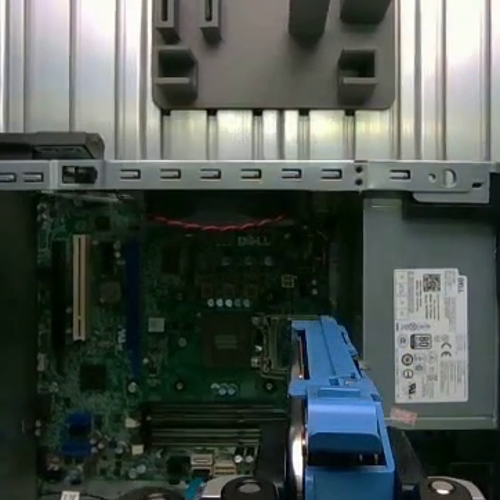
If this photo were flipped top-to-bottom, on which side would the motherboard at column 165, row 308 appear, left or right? Left
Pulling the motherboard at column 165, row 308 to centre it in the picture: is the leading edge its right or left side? Right
